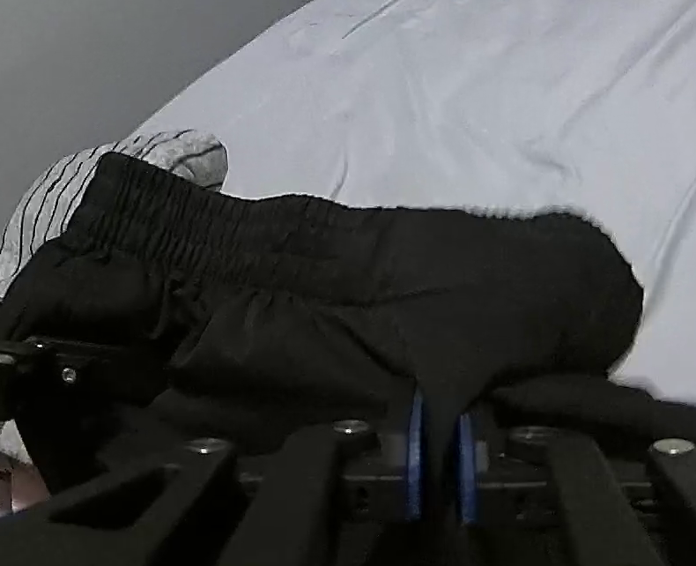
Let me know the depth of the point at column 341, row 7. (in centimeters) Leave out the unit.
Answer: 70.1
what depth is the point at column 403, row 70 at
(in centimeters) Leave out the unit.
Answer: 56.5
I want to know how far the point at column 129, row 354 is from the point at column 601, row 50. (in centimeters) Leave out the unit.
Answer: 45.3
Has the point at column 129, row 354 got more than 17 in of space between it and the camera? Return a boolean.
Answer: false
